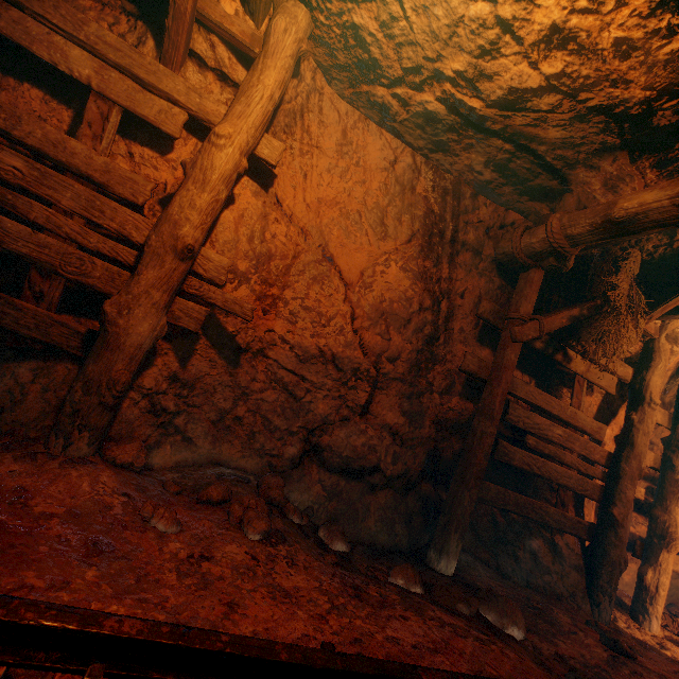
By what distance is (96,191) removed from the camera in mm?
2854

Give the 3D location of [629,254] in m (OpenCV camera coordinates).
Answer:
(3.77, -1.11, 4.41)

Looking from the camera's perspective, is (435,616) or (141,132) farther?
(141,132)

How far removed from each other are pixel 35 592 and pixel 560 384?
586 cm

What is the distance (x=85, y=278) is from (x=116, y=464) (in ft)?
4.89

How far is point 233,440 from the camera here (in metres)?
3.62

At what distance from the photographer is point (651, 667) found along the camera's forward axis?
3.03 meters

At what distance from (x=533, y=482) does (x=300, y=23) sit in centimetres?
608

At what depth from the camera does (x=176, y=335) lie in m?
3.12

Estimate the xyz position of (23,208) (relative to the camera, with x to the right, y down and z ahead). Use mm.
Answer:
(-2437, -1012, 2621)

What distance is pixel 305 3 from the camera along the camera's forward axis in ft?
10.2

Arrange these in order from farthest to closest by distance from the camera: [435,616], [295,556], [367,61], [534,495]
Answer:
[534,495] > [367,61] > [295,556] > [435,616]

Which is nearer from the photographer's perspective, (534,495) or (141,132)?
(141,132)

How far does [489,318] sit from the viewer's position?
4.16 m

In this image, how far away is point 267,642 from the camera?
1.28m

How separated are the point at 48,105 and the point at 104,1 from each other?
112cm

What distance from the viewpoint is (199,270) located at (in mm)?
3041

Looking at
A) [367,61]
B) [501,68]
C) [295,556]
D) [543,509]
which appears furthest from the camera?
[543,509]

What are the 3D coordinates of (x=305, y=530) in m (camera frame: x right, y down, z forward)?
(-0.32, 1.80, 3.19)

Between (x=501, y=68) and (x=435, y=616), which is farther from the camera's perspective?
(x=501, y=68)

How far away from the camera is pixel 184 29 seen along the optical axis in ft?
9.49

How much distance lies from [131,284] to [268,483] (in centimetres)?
216

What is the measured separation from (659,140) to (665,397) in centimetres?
468
